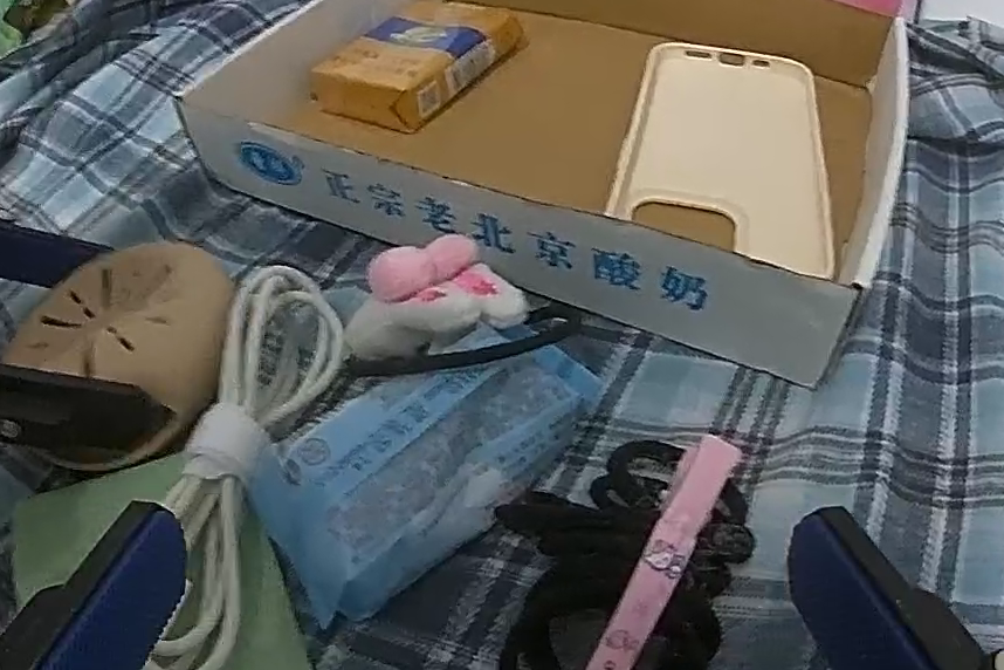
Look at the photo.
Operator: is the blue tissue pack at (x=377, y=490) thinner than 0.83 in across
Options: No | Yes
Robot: No
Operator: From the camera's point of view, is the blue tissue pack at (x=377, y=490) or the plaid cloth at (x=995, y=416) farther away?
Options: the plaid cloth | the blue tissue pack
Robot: the plaid cloth
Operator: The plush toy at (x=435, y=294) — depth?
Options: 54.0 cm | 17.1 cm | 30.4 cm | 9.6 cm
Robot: 17.1 cm
